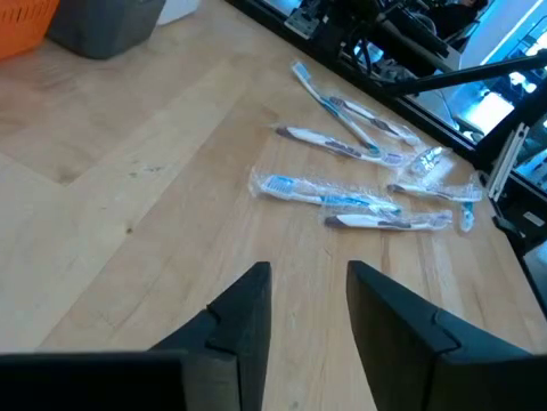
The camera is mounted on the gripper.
**The toothbrush located at x=390, y=160 would fall on which page of a book spread, right or left, if the image is printed mirrored?**
left

**Rotate the picture 90 degrees clockwise: which edge, top or bottom, is the black bin located at x=99, y=27 now closer to?**
top

**If a printed copy of the photo were rotated by 180 degrees twice, where would the toothbrush located at x=390, y=160 be, left or right?**
right

